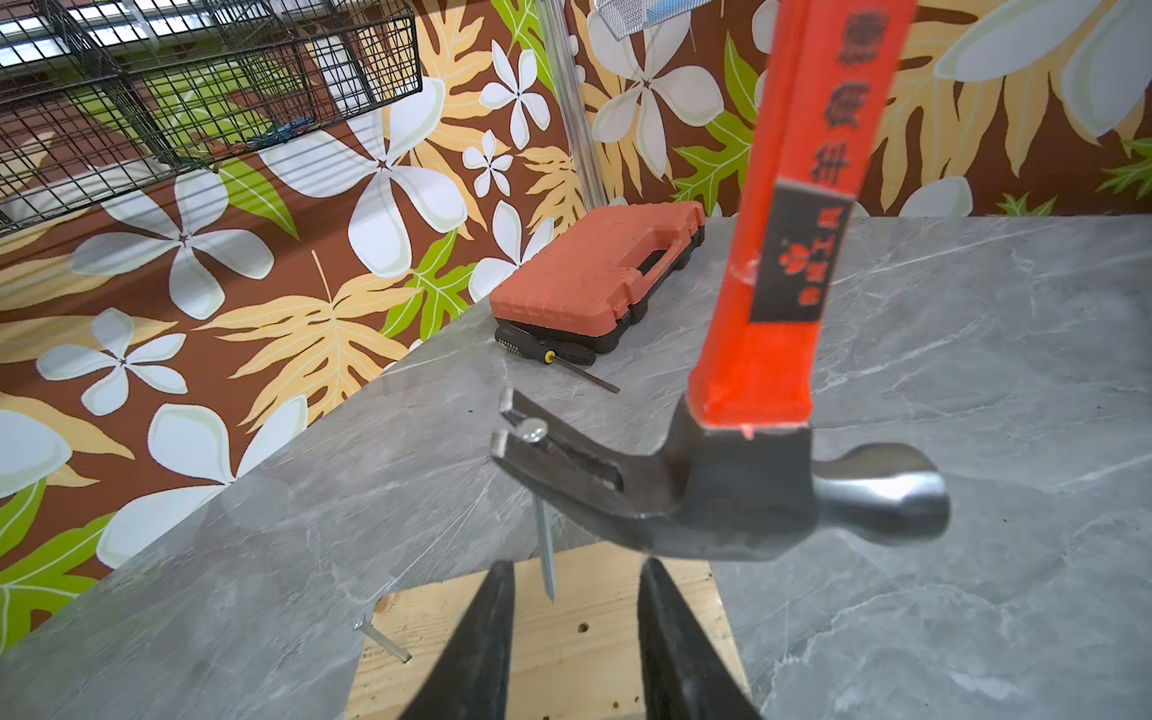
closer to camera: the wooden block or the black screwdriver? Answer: The wooden block.
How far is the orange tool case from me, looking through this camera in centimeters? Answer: Around 48.2 cm.
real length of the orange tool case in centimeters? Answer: Around 31.0 cm.
